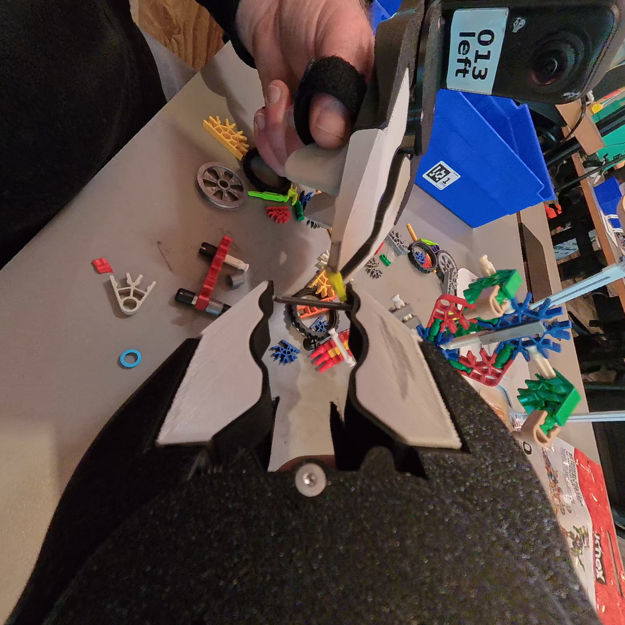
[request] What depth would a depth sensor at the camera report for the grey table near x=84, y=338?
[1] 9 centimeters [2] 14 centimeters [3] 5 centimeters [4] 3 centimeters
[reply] [2]
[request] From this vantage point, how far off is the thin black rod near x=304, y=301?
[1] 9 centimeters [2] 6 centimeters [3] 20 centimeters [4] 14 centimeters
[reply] [4]
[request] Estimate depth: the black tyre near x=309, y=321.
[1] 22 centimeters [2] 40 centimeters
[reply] [1]
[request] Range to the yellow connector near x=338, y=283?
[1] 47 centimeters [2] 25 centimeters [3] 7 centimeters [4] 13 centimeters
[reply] [4]
